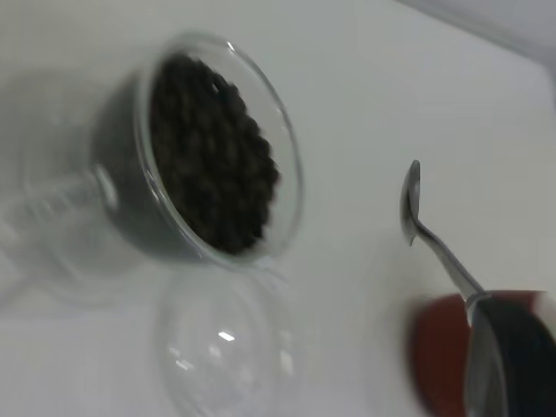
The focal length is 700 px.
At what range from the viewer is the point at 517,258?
0.67 m

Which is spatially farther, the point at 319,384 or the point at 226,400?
the point at 319,384

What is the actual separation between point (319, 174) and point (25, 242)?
21.2cm

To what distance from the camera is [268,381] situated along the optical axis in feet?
1.18

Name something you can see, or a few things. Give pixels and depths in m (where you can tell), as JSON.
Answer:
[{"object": "clear lid", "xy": [229, 369]}, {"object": "spoon", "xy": [432, 239], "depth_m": 0.538}, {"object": "glass cup", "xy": [150, 177]}, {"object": "blurred red cup", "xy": [441, 361], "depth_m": 0.445}, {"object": "white table", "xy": [386, 67], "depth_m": 0.543}]

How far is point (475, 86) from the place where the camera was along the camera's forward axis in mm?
689

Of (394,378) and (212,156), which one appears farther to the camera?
(394,378)

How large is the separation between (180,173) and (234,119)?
0.04 m

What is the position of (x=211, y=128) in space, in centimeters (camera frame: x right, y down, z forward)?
(-2.4, -2.9, 25.0)

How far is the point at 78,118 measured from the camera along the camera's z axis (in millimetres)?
298

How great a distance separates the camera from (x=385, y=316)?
0.46 m

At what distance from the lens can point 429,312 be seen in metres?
0.48

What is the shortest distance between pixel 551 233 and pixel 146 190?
645mm

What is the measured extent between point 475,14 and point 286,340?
0.44 meters

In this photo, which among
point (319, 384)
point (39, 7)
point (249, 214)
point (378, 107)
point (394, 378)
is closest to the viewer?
point (249, 214)

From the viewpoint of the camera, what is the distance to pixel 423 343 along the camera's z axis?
465 mm

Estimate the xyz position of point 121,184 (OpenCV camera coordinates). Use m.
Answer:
(-0.051, -0.008, 0.230)

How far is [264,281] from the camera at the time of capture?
1.229 feet
